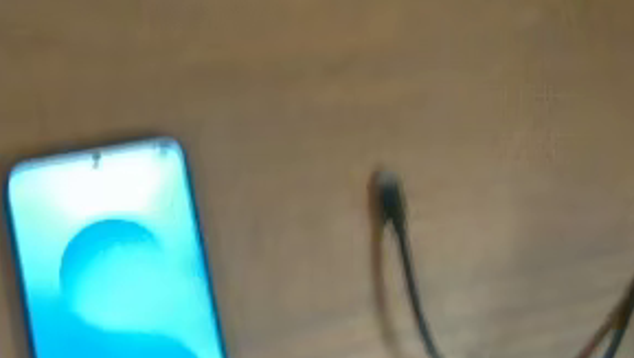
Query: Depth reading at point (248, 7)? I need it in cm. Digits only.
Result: 33.4
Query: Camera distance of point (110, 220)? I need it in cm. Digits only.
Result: 29.1
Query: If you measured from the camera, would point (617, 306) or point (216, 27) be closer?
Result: point (216, 27)
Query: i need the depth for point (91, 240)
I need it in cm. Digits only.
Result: 28.8
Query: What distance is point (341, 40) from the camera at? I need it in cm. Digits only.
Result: 34.7
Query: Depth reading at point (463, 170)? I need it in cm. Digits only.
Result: 36.0
